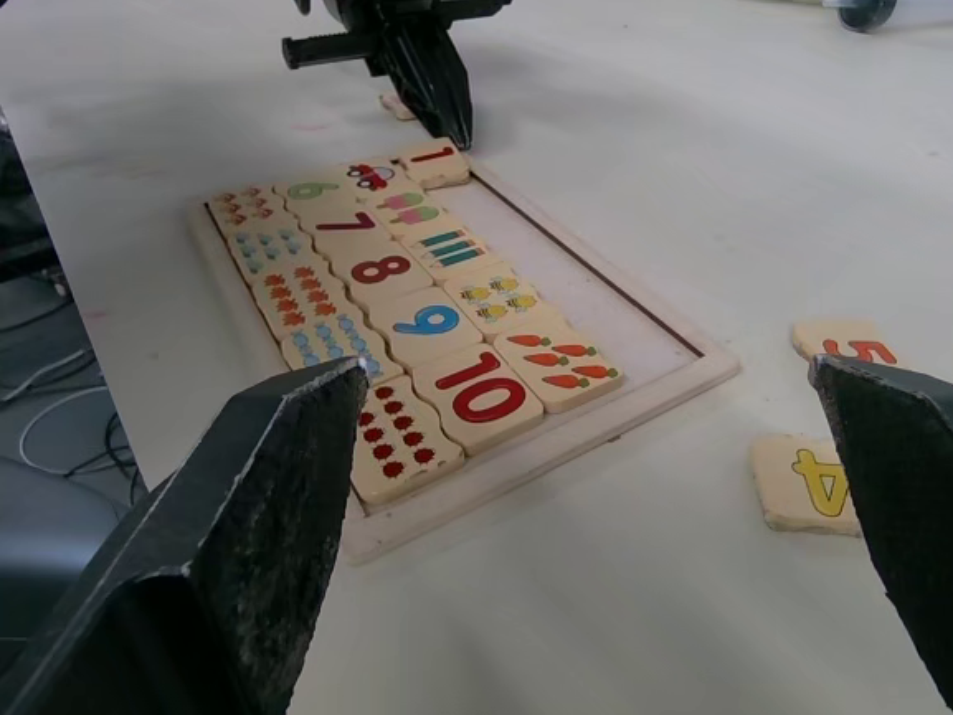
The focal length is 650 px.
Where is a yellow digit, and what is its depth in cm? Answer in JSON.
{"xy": [828, 481], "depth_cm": 16.8}
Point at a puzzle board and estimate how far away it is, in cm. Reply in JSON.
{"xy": [537, 307], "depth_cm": 22.3}
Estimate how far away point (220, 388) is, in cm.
19.3
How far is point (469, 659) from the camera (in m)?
0.134
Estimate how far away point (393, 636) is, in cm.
13.7
